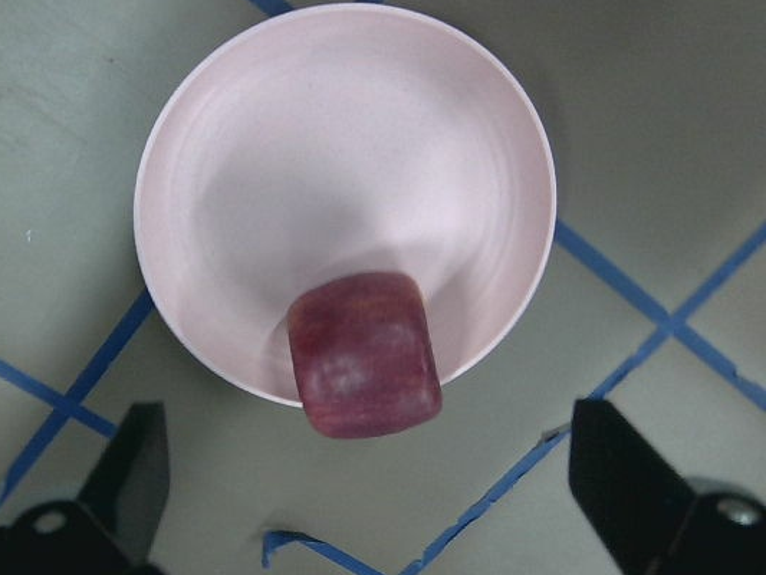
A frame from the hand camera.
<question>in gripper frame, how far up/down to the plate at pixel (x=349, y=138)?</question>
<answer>up: 2.2 in</answer>
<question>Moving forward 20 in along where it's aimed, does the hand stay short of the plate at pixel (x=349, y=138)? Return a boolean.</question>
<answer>false</answer>
